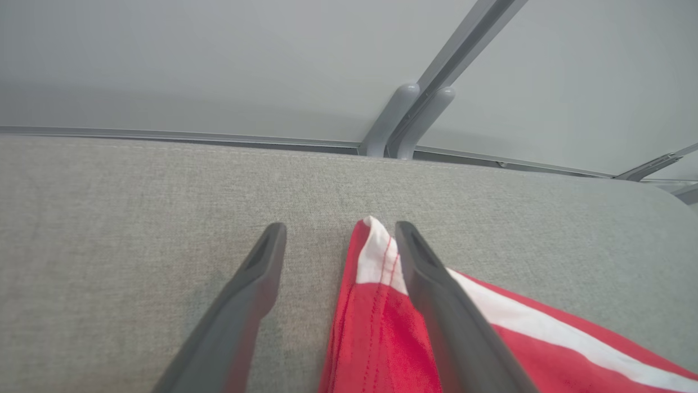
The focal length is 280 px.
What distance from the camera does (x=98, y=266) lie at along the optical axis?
0.341ft

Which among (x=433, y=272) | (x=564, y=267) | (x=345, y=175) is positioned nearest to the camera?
(x=433, y=272)

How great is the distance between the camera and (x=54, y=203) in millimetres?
110

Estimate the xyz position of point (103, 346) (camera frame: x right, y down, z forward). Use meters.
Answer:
(-0.088, 0.054, 0.092)

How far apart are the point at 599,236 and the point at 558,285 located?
9.8 centimetres

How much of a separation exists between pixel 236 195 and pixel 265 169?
2.5cm

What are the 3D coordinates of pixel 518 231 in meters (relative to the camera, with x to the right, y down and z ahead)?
(0.128, 0.027, 0.207)

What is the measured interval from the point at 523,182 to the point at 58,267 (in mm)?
309

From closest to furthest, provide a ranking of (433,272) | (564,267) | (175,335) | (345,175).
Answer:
(433,272)
(175,335)
(345,175)
(564,267)

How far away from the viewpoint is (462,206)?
0.658 ft

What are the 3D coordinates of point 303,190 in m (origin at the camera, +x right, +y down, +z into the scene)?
(-0.026, -0.003, 0.161)

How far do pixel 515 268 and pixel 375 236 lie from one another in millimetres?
111

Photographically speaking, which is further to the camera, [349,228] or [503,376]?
[349,228]

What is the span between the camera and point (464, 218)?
0.637ft

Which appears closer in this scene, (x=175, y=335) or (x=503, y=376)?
(x=503, y=376)

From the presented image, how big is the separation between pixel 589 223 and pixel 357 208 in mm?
234

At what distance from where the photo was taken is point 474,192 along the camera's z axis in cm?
21.4

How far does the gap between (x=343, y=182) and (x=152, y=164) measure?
10.4cm

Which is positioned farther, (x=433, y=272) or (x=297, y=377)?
(x=297, y=377)

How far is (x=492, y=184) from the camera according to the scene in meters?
0.231

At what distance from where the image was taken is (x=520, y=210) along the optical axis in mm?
224

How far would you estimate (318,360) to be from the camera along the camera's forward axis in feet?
0.371

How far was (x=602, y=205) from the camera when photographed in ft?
0.912
